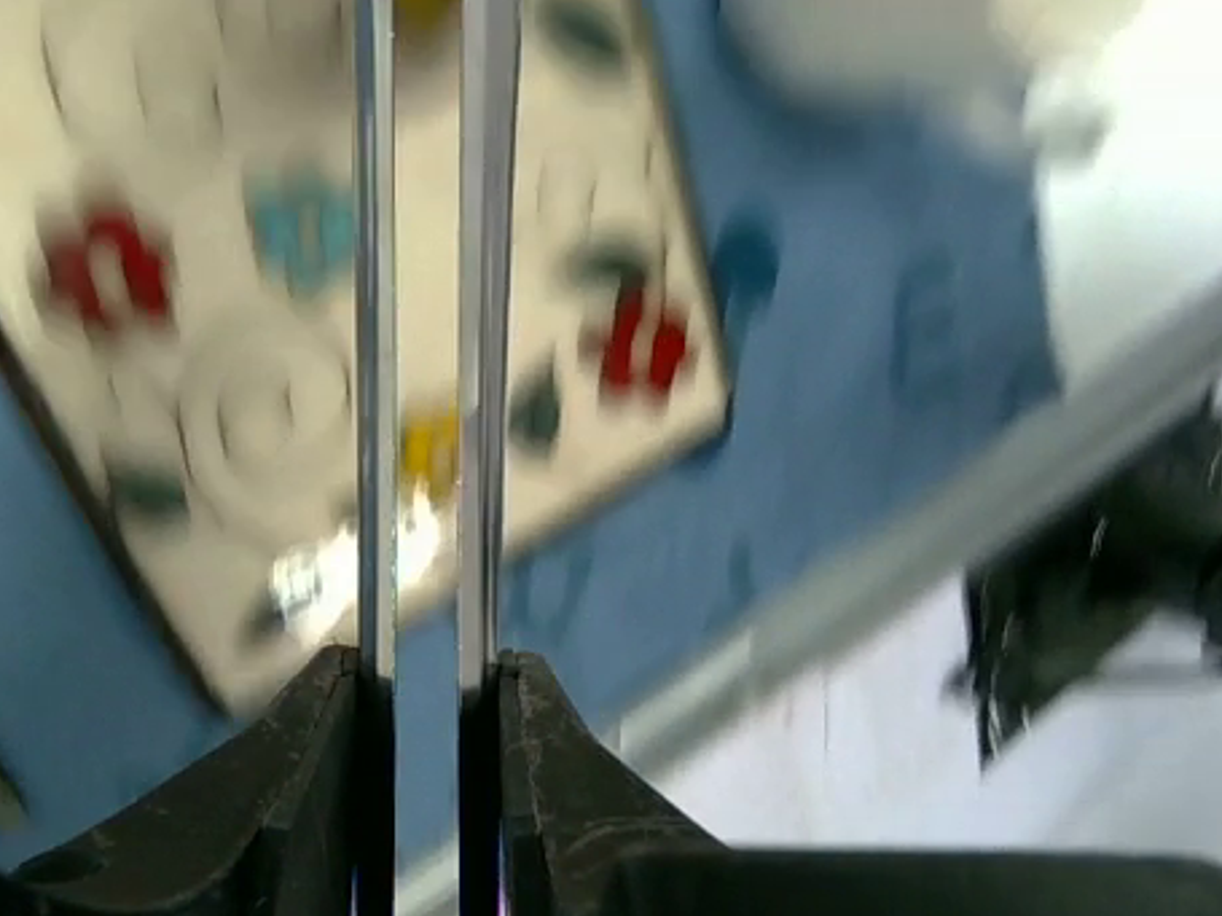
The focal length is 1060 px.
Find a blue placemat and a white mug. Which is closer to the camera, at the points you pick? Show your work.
Blue placemat: pixel (876, 269), depth ≈ 41.8 cm
White mug: pixel (960, 9), depth ≈ 27.6 cm
Comparison: 27.6 < 41.8
Closer: white mug
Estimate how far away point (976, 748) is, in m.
0.539
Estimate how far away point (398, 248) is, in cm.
31.1
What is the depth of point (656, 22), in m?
0.342
